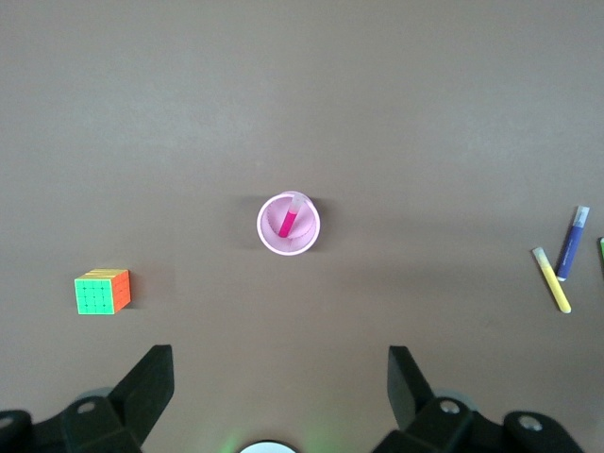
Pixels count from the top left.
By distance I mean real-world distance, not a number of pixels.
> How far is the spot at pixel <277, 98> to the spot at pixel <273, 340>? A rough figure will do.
About 0.42 m, straight-line.
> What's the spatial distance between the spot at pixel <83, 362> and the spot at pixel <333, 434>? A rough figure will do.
I get 0.49 m.
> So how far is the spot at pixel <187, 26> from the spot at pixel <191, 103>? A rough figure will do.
That's roughly 0.12 m.
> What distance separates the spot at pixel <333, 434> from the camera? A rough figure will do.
0.70 m or so.
